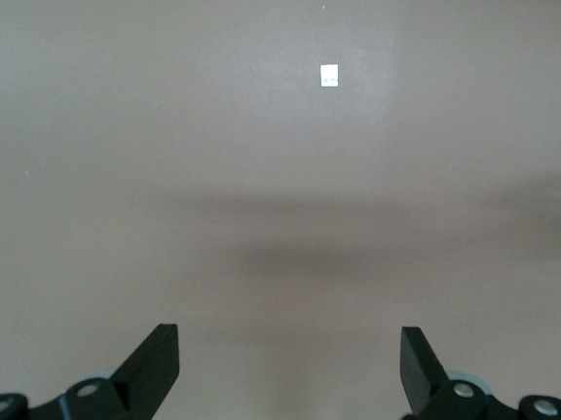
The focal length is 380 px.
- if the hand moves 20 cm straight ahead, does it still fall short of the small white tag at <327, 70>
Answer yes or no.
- yes
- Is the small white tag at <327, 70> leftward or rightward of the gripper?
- right
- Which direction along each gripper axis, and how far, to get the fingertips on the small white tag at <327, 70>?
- right by 2.8 cm; up by 20.2 cm; forward by 39.7 cm
